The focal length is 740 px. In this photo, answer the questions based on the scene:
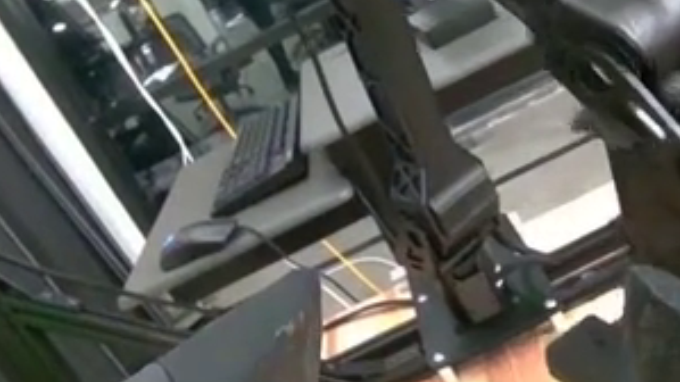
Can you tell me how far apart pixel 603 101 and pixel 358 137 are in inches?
23.75

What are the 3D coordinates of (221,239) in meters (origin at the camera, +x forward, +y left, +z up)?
(1.010, 0.155, -0.065)

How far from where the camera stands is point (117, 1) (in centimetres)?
361.6

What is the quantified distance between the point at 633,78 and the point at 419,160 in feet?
0.758

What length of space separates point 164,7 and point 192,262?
9.441ft

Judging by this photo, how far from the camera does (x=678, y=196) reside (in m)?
0.367

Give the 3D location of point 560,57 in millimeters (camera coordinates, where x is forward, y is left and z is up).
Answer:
(381, -118, 71)

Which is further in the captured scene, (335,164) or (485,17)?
(485,17)

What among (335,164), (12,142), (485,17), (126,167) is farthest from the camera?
(126,167)

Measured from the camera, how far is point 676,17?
1.107 feet

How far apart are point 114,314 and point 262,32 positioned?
123.51 inches

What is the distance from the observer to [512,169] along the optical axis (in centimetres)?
309.0

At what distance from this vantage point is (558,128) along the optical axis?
3226mm

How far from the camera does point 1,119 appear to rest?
10.284 feet

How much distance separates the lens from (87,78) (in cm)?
370.6

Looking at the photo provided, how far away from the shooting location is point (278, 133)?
1302mm

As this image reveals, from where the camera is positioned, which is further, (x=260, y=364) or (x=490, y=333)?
(x=490, y=333)

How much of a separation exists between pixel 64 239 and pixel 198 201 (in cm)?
217.4

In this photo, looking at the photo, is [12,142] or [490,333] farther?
[12,142]

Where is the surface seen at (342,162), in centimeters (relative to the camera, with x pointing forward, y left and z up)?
(100.1, -0.6, 3.9)

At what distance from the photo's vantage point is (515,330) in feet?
2.037

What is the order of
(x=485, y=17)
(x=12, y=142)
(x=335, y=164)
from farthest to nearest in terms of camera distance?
(x=12, y=142)
(x=485, y=17)
(x=335, y=164)

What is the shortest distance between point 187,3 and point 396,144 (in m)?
3.283
